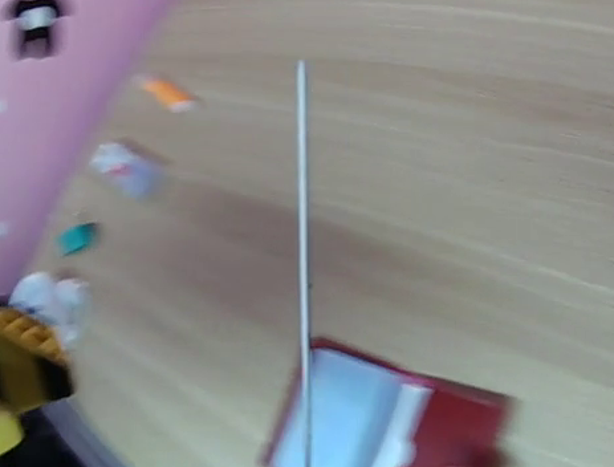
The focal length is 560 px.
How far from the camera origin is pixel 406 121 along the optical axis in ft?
1.447

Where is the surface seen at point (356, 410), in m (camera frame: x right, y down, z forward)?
(0.033, 0.118, 0.362)

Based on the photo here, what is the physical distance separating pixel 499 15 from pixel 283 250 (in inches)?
10.72

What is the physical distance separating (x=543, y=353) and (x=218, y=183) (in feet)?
1.123

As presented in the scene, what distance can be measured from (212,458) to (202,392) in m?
0.059

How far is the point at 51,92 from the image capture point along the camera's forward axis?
729 millimetres

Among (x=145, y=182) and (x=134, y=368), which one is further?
(x=145, y=182)

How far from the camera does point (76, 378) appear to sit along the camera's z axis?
55.5 cm

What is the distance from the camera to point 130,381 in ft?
1.652

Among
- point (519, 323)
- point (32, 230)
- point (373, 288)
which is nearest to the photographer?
point (519, 323)

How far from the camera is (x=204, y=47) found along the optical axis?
2.149ft

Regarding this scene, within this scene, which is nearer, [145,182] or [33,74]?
[145,182]

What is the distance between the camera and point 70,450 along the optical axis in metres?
0.518

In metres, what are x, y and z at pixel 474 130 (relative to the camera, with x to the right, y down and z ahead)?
(0.126, -0.077, 0.403)

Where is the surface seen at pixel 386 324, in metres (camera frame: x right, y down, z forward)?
(0.055, 0.063, 0.385)

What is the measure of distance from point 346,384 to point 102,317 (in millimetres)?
310

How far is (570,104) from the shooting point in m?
0.364

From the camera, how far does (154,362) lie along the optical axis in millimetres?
496

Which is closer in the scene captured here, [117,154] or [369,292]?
[369,292]

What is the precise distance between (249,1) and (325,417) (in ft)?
1.624

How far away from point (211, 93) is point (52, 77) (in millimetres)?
296

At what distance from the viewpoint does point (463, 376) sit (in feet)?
1.117

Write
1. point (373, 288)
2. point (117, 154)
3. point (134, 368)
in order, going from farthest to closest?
point (117, 154), point (134, 368), point (373, 288)
